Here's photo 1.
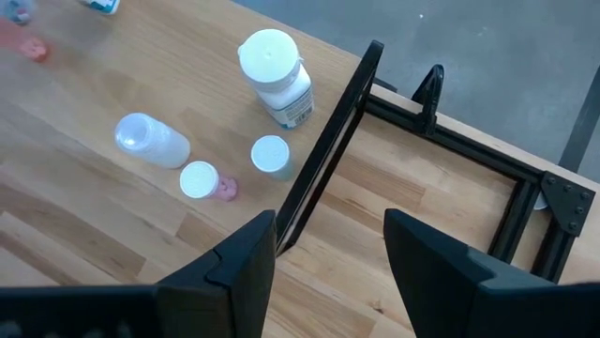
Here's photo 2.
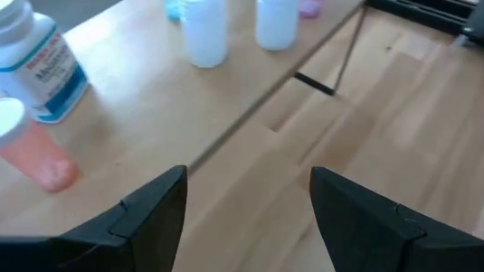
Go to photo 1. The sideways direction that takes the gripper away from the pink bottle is right.
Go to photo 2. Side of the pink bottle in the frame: left.
